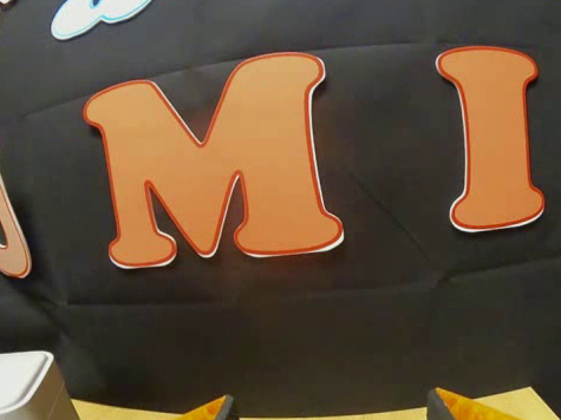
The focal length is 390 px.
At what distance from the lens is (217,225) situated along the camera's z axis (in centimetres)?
57.2

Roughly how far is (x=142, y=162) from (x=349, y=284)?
390 millimetres

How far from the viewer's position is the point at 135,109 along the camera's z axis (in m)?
0.564

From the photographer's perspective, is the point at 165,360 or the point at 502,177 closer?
the point at 502,177

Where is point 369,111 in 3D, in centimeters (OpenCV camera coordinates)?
(12.3, -16.1, 51.6)

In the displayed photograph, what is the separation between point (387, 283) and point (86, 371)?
65.4 cm

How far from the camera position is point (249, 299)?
590 mm

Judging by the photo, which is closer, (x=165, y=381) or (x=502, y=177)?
(x=502, y=177)

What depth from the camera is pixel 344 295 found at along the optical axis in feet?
1.859

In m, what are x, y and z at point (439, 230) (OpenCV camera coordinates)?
(0.235, 0.033, 0.526)

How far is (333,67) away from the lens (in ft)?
1.687

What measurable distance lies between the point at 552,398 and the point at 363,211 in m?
0.611

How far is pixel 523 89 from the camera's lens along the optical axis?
0.464m

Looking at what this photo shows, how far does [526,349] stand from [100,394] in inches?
34.79

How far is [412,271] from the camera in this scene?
21.40 inches

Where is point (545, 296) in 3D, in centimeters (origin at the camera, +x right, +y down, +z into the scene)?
(44.3, 16.1, 51.2)

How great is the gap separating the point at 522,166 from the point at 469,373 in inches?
16.49

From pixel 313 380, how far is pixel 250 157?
0.442 meters

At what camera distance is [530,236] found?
0.501 m

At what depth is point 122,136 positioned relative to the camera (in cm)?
57.3
